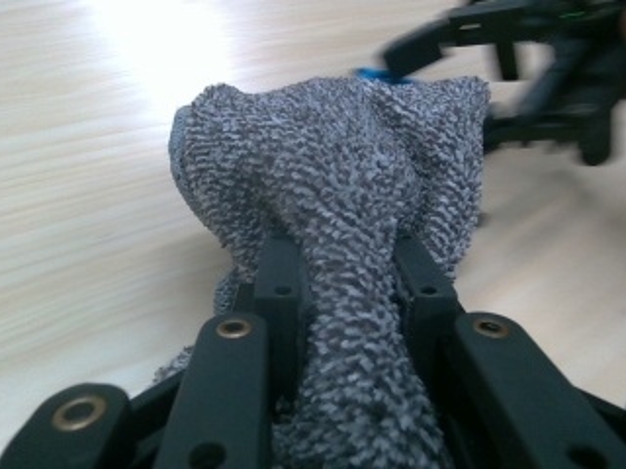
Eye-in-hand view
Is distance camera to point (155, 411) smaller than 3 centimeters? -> no
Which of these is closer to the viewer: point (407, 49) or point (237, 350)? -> Point (237, 350) is nearer.
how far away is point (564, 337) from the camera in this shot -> 21.2 centimeters.
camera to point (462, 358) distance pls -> It's 6.6 centimeters away.
